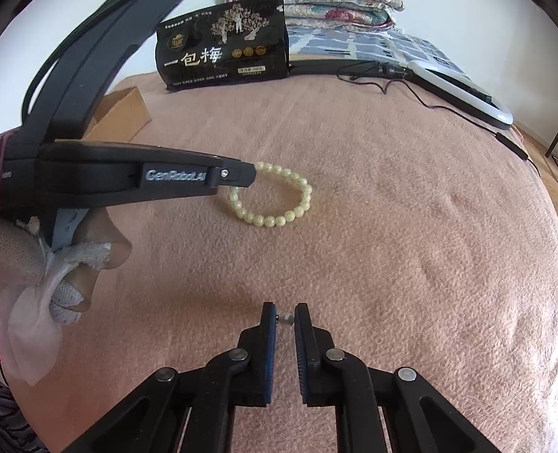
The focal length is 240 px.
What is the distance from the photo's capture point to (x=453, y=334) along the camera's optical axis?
4.38 inches

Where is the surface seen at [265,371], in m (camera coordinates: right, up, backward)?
(-0.005, -0.047, -0.066)

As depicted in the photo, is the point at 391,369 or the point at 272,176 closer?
the point at 391,369

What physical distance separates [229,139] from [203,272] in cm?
15.0

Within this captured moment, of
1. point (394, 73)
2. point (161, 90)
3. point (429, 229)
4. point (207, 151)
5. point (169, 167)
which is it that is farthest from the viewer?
point (161, 90)

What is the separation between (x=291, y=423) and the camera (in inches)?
3.79

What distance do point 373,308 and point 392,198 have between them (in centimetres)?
9.3

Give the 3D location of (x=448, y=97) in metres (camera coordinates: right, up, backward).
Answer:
(0.285, 0.229, -0.277)

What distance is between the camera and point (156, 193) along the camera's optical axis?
2.89 inches

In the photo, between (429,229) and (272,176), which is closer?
(429,229)

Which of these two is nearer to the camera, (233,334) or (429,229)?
(233,334)

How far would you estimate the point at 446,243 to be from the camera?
0.147m

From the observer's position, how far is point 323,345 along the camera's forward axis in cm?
7.8

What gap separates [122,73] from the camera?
47.0 cm

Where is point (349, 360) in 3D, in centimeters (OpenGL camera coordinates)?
(2.4, -4.5, -6.8)

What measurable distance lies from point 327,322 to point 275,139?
0.587 ft

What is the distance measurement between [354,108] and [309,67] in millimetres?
139

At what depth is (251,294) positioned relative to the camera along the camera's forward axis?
0.466ft

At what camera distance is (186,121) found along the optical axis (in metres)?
0.278

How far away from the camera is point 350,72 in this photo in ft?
1.066

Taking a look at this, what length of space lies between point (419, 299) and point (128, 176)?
6.51 inches

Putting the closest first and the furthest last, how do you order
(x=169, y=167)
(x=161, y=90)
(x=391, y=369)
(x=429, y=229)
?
(x=169, y=167) → (x=391, y=369) → (x=429, y=229) → (x=161, y=90)

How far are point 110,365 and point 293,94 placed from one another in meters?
0.362
